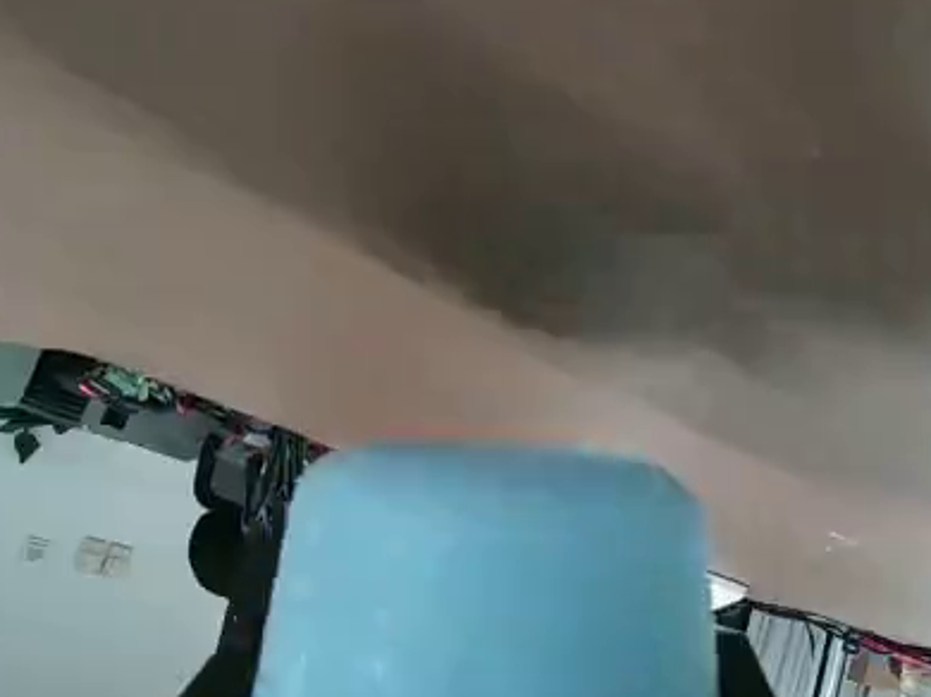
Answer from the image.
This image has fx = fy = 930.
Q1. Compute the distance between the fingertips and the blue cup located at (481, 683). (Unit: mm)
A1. Close to 60mm.

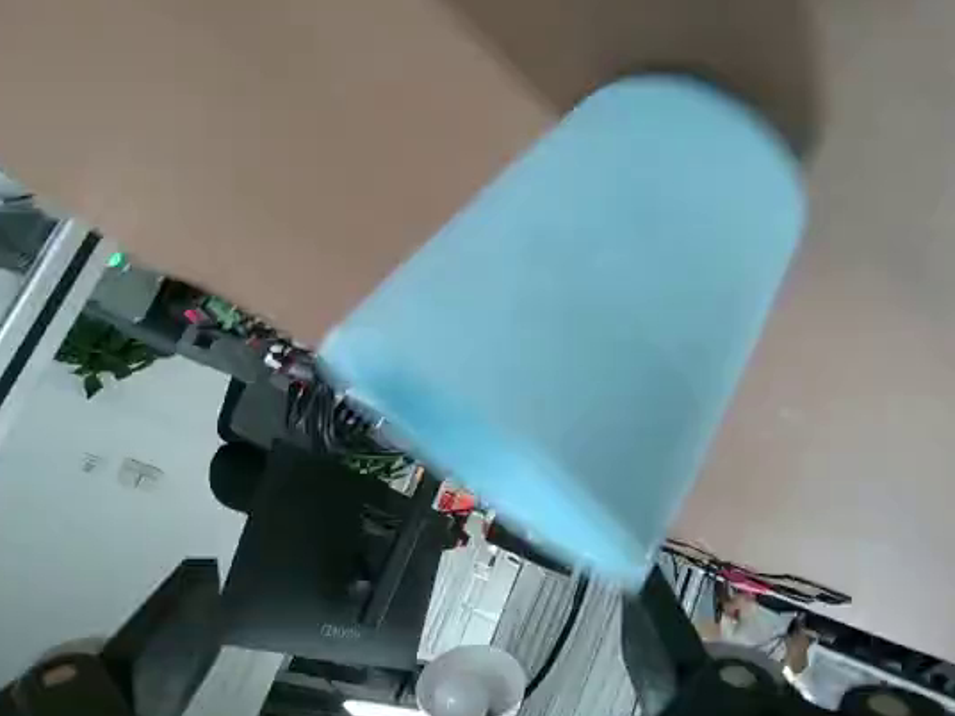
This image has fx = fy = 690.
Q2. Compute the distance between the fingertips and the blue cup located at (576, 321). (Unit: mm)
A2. Close to 75mm.

